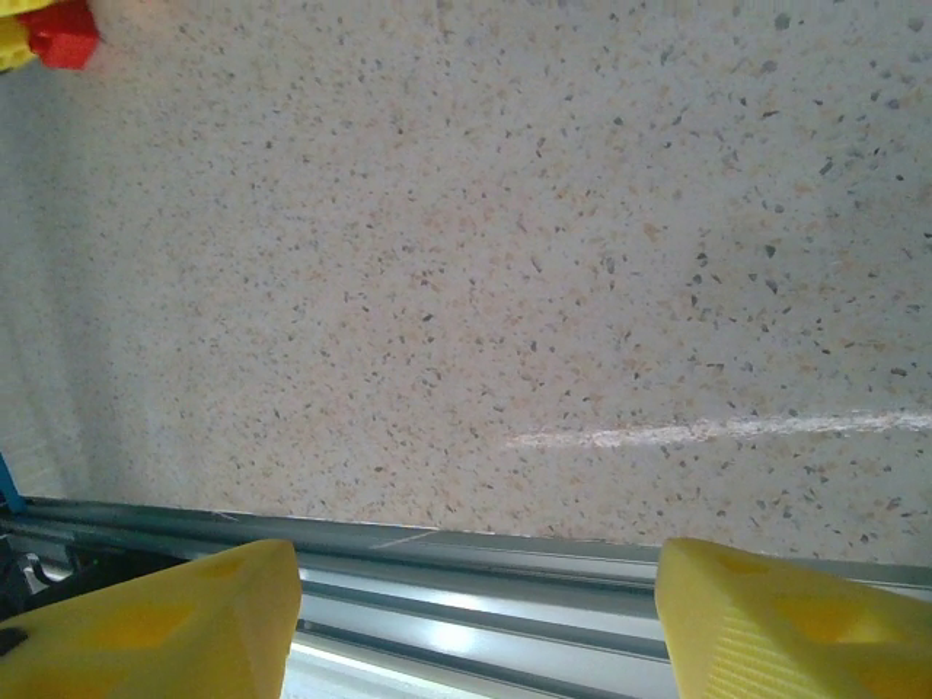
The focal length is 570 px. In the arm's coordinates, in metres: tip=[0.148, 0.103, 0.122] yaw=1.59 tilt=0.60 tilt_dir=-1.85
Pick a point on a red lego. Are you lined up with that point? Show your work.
Red lego: at (58, 37)
Where the gripper would land if it went straight down: (667, 374)
Offset right in the picture ≈ -0.318 m
Offset up in the picture ≈ 0.137 m
Picture right, in the arm's axes = (cos(yaw), sin(yaw)) = (cos(1.59), sin(1.59)) = (-0.019, 1.000)
Picture up, in the arm's axes = (-sin(yaw), cos(yaw)) = (-1.000, -0.019)
Move = offset right × picture right + offset up × picture up = -0.318 × (-0.019, 1.000) + 0.137 × (-1.000, -0.019) = (-0.131, -0.321) m
Target = tip + move = (0.148, 0.103) + (-0.131, -0.321) = (0.017, -0.218) m
Length of the move = √((-0.131)² + (-0.321)²) = 0.347 m
Lined up (within 0.02 m)? 0.347 ≥ 0.02, so no
